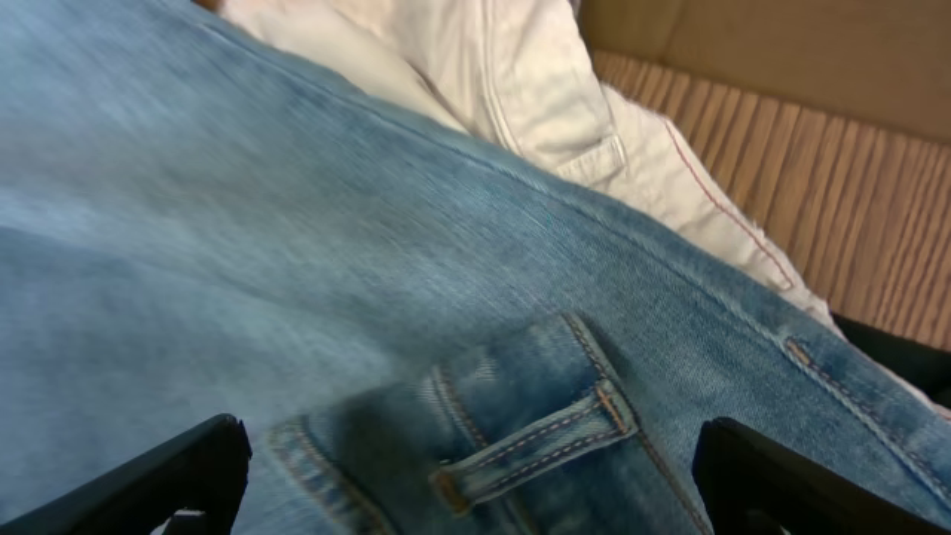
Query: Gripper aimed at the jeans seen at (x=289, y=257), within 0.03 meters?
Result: No.
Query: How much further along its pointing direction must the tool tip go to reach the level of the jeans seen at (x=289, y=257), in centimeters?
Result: 7.1 centimeters ahead.
